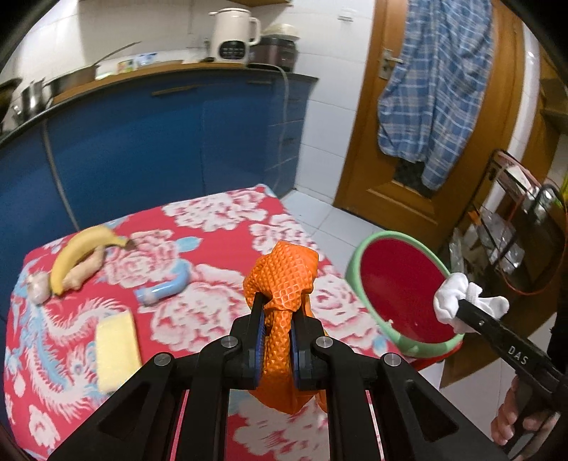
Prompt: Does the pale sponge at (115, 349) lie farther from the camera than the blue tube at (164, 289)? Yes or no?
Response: No

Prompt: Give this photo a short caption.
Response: Grippers holding cloths by a kitchen table

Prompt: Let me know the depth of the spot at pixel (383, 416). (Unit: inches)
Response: 1.9 in

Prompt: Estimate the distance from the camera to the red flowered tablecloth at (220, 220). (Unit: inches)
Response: 13.5 in

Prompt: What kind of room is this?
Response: A kitchen

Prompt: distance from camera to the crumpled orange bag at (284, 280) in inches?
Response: 4.3 in

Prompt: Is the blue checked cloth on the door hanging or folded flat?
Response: Hanging

